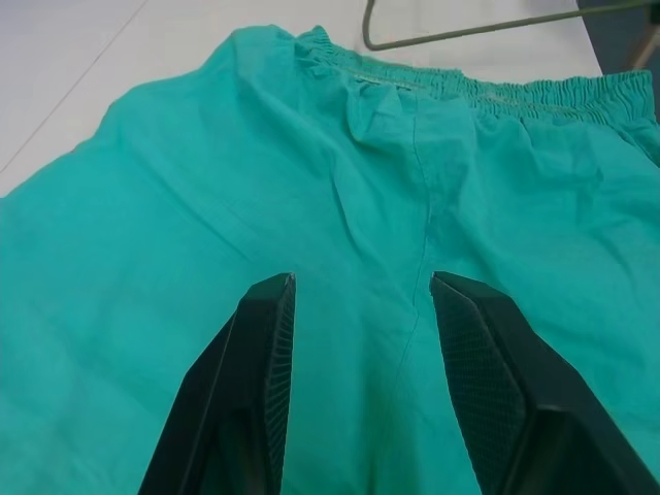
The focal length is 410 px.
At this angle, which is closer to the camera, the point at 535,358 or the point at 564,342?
the point at 535,358

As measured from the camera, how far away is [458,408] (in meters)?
0.087

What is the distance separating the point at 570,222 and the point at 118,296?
8.64 inches

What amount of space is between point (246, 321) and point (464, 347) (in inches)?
1.69

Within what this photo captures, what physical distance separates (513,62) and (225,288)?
261 millimetres

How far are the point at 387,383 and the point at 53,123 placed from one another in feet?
0.879

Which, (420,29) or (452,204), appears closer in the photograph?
(452,204)

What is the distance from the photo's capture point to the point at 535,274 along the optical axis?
0.183 meters

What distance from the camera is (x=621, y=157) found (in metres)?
0.211

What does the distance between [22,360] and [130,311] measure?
45 millimetres

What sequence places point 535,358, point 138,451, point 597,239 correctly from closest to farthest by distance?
point 535,358, point 138,451, point 597,239

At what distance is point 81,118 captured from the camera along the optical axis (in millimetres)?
268

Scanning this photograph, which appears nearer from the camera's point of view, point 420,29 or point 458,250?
point 458,250

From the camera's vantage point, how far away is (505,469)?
0.213ft

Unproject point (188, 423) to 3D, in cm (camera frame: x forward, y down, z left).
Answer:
(6.1, 2.6, 2.1)

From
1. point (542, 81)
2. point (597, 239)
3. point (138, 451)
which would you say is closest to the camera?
point (138, 451)

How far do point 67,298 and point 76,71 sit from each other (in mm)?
207

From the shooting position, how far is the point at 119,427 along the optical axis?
6.06 inches

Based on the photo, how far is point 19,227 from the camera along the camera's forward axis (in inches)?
8.05

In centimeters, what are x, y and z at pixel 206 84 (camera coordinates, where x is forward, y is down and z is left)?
(26.1, -10.6, 8.0)

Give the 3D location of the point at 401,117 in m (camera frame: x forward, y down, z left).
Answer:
(0.225, -0.073, -0.039)

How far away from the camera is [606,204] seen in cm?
20.3

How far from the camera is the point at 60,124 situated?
0.868 feet
